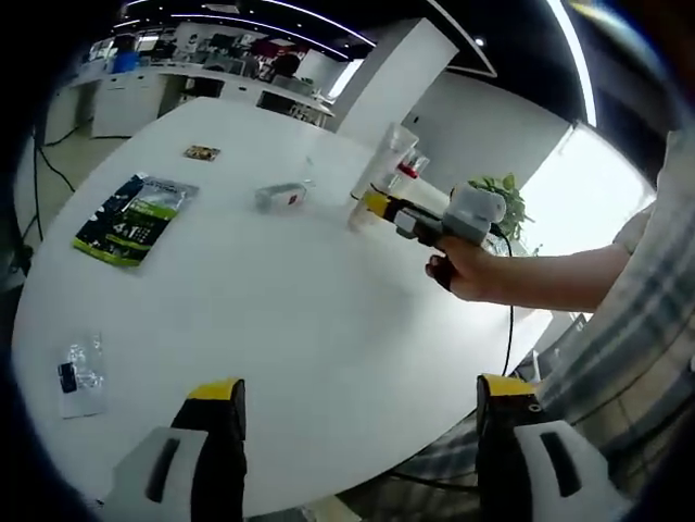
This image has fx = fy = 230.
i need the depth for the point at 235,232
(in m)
Estimated at 0.234 m.
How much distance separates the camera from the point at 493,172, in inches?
Roughly 81.6 in from the viewpoint.
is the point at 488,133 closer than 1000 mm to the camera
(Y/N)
N.
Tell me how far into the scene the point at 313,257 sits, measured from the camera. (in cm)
27.9 cm, roughly.
